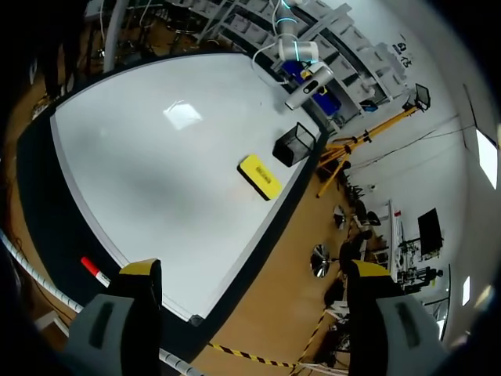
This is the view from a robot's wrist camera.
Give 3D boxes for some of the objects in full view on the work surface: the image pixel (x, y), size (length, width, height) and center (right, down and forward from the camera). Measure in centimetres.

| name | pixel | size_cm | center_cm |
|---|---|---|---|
| yellow whiteboard eraser | [251, 168] | [11.0, 5.6, 2.8] | [1.9, -1.9, 38.0] |

